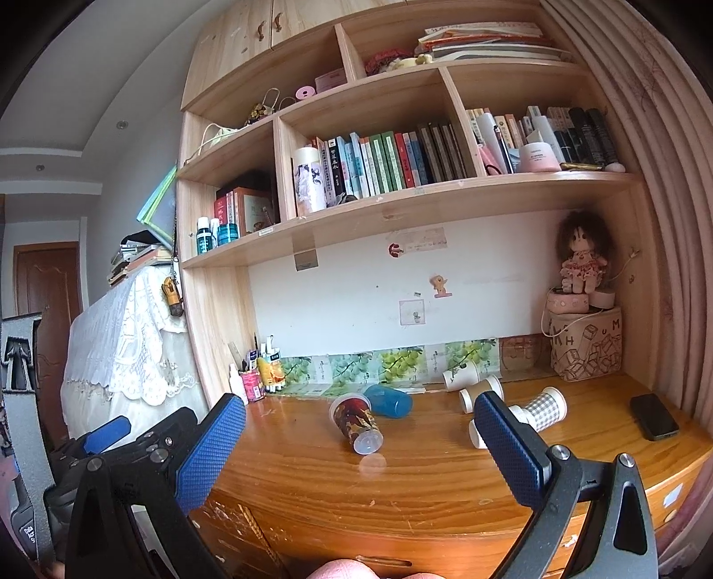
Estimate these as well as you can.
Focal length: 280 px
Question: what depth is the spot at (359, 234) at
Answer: 0.74m

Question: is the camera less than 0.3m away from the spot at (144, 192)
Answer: no

